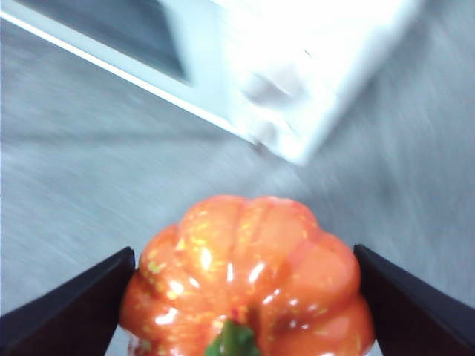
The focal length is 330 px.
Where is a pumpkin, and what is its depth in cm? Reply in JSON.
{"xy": [248, 285], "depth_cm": 8.3}
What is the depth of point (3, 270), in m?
0.270
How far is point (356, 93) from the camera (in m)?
0.306
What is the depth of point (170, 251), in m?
0.094
